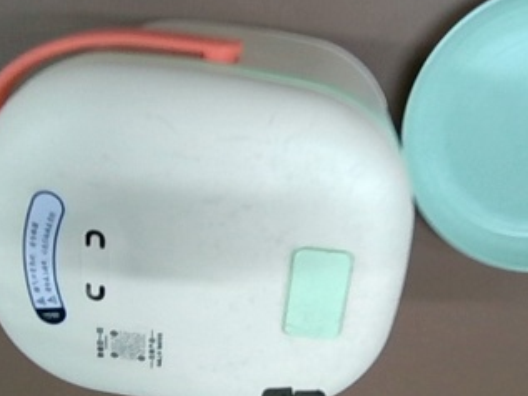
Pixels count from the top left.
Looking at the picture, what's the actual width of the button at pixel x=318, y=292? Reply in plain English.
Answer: 2.5 centimeters
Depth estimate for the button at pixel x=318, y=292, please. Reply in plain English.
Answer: Approximately 27.0 centimeters.
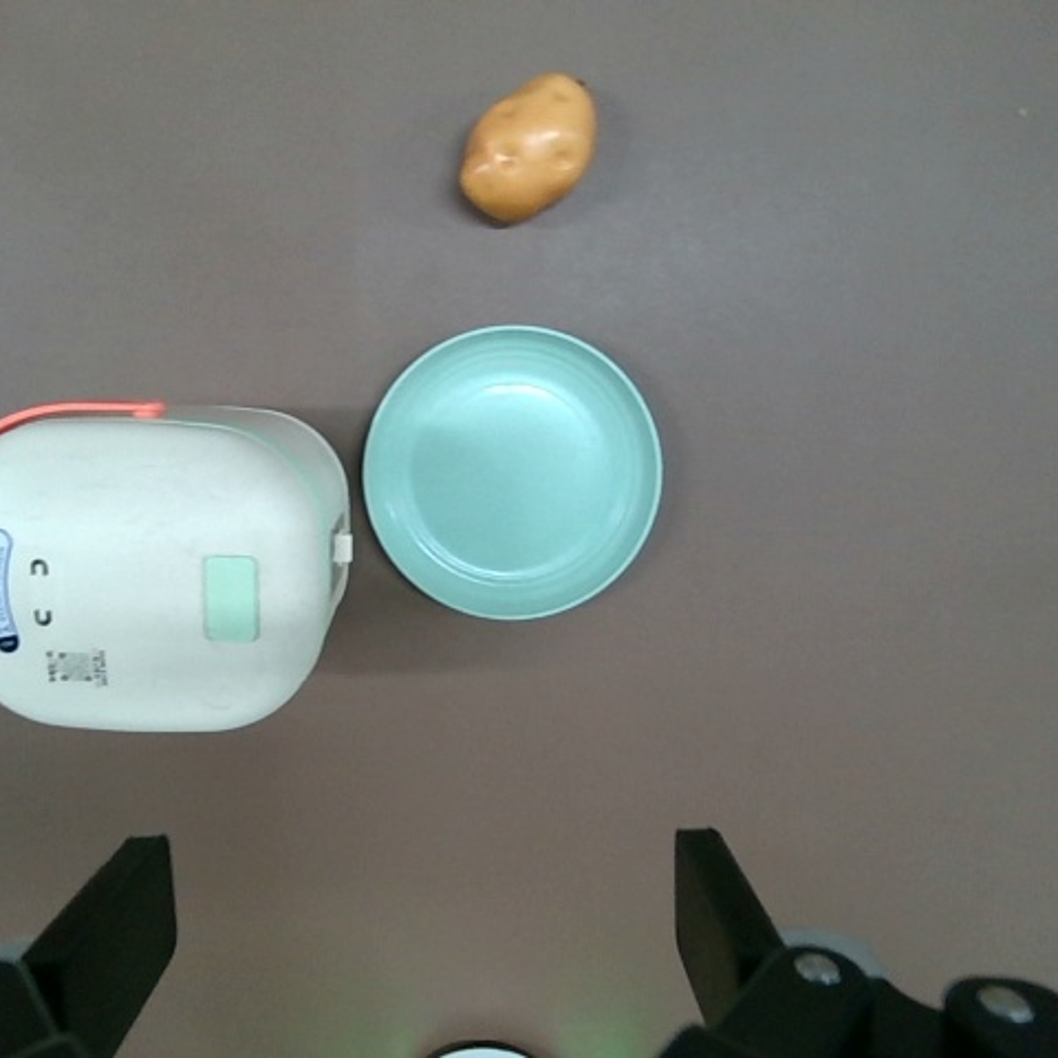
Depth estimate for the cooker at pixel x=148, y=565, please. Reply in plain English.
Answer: Approximately 41.0 centimeters.
